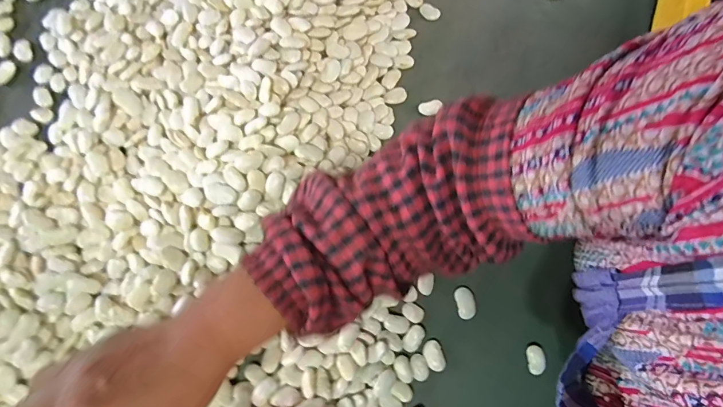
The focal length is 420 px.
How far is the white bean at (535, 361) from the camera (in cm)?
37.9
